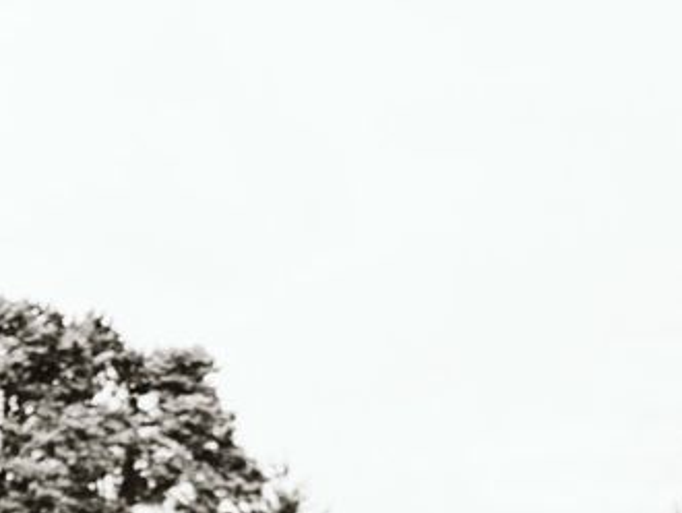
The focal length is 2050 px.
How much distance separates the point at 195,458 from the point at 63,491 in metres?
3.18

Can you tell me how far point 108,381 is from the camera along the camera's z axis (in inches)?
1460

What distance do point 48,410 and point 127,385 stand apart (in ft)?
6.49

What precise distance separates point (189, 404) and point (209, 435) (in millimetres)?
690

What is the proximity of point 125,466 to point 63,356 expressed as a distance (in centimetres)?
235

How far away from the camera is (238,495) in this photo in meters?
36.8

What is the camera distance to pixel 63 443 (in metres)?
35.0

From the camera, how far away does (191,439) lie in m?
36.6

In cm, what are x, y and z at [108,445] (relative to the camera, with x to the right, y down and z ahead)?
(-402, 327, 3551)

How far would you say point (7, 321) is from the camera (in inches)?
1431

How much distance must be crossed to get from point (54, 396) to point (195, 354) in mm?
2897

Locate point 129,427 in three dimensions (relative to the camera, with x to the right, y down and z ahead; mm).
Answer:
(-3702, 2981, 35858)

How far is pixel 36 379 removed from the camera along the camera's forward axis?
119 feet

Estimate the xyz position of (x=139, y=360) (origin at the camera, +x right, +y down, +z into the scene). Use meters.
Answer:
(-3.66, 1.90, 37.29)

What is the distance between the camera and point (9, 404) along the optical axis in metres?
36.0

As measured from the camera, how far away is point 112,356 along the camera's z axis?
122 ft

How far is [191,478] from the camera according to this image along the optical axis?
118 ft
